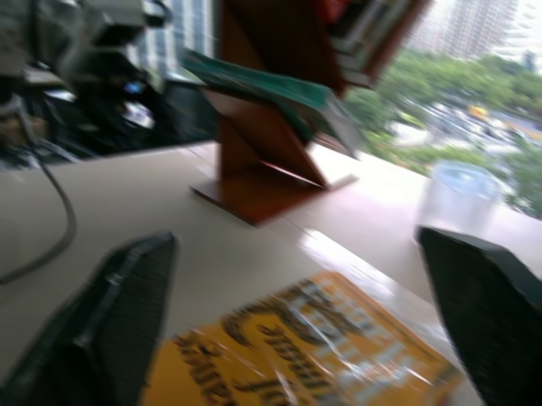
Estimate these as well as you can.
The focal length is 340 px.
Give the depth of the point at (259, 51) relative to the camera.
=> ~450 millimetres
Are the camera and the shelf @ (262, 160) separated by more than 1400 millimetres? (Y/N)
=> N
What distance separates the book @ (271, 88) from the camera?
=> ~360 millimetres
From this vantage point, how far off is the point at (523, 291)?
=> ~63 millimetres
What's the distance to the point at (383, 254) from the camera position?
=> ~411 millimetres
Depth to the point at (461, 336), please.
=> ~79 millimetres
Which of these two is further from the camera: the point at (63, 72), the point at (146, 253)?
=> the point at (63, 72)
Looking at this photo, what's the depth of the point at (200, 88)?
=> ~464 millimetres
